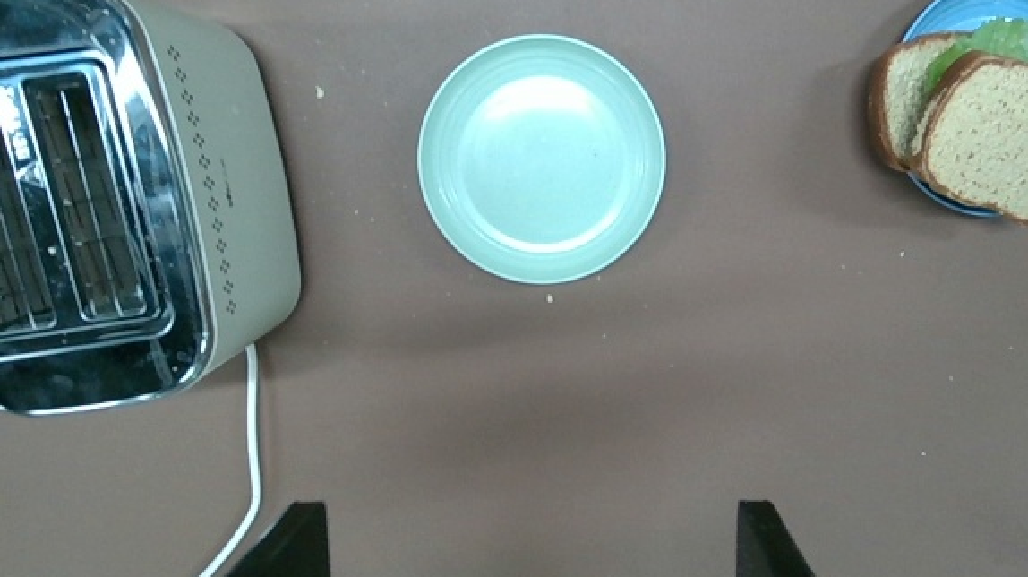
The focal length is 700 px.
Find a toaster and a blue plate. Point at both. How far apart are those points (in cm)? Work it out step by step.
Toaster: at (149, 246), depth ≈ 39.6 cm
Blue plate: at (543, 138), depth ≈ 57.2 cm
Offset across the image ≈ 23.6 cm
Depth offset = 57.2 - 39.6 = 17.6 cm
Total distance = √(offset across the image² + depth offset²) = √(23.6² + 17.6²) = 29.4 cm
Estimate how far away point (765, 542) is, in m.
0.128
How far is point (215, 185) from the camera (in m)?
0.434
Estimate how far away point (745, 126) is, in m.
0.587
